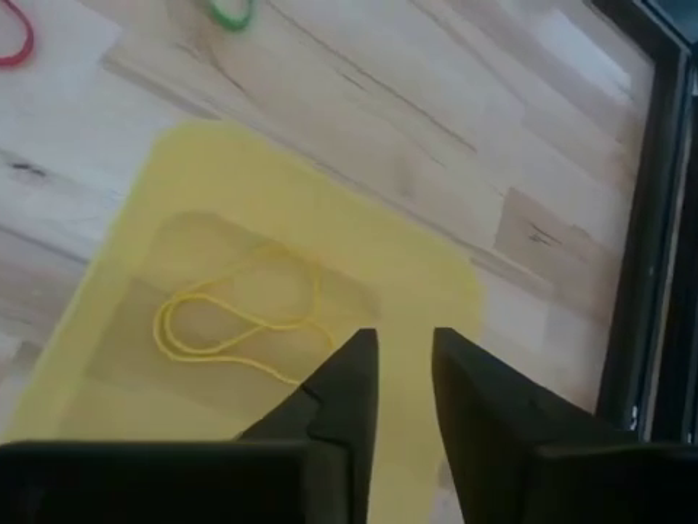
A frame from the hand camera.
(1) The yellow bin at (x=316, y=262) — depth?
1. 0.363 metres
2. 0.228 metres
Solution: 2.
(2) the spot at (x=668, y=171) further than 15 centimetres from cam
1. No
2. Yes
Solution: 2.
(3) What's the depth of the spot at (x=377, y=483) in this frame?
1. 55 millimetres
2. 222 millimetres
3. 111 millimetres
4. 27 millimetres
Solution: 2.
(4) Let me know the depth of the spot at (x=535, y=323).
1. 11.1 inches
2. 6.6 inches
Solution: 1.
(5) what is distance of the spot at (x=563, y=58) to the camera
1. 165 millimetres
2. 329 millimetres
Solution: 2.
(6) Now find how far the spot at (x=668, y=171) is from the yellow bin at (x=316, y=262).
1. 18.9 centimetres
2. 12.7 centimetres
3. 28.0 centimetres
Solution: 3.
